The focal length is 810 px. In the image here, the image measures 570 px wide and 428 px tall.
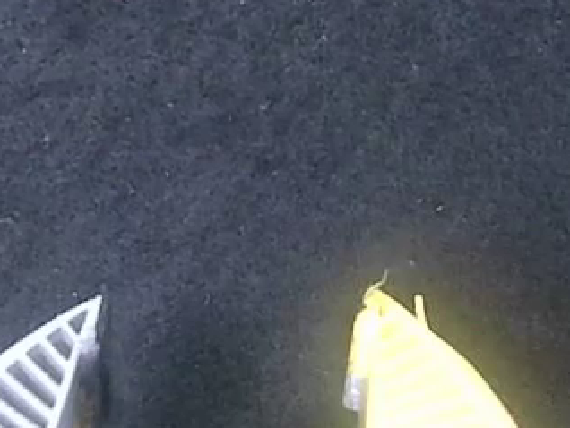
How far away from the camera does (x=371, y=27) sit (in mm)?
172

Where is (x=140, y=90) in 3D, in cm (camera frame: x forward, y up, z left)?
(15.9, 2.5, 2.8)

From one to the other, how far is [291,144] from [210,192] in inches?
0.76

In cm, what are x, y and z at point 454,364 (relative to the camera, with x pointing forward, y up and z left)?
(11.3, -2.0, -2.3)

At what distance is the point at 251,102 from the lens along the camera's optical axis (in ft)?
0.536

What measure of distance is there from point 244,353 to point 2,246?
0.050 metres

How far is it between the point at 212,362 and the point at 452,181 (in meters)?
0.061

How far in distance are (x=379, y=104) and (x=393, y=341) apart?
63 mm

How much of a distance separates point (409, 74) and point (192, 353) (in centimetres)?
7.3

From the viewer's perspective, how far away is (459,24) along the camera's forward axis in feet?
0.578

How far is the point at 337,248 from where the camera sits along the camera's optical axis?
161mm

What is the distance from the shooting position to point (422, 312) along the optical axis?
6.38 inches

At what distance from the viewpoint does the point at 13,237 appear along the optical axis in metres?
0.149

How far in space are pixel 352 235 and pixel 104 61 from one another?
0.196ft

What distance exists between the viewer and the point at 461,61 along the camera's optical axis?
174 mm

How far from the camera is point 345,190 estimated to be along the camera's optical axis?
0.164m

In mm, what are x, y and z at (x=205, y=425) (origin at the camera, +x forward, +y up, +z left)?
(149, -39, 15)

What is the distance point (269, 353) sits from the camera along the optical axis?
15.4 centimetres

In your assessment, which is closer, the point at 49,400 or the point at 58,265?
the point at 49,400

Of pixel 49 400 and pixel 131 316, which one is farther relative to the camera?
pixel 131 316

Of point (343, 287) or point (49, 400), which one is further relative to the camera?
point (343, 287)
